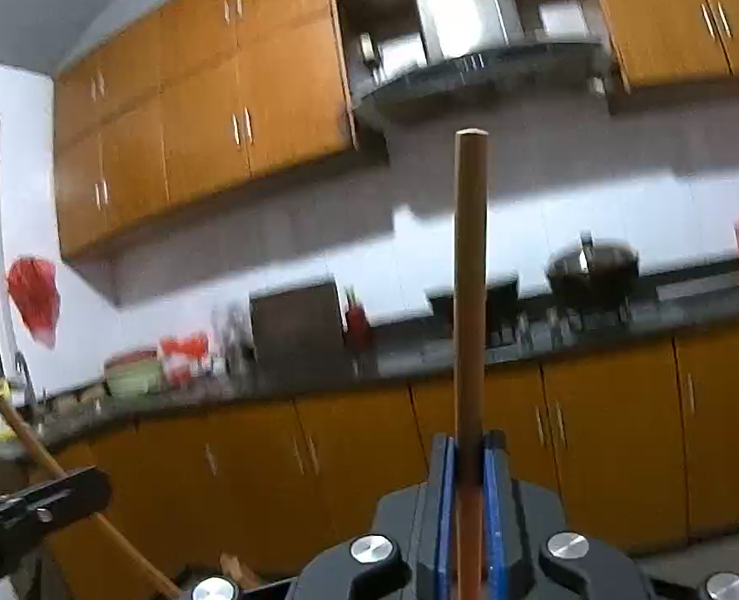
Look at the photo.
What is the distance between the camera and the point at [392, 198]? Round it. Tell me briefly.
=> I'd estimate 2.0 metres.
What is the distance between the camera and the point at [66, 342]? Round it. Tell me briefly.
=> I'd estimate 2.2 metres.
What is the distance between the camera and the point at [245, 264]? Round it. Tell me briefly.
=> I'd estimate 2.3 metres.
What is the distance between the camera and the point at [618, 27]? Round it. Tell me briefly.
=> I'd estimate 1.4 metres.
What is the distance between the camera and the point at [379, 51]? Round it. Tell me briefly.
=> I'd estimate 2.0 metres.
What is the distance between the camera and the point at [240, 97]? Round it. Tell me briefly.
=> I'd estimate 1.8 metres.
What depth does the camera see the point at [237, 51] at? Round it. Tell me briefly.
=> 1.8 metres from the camera.
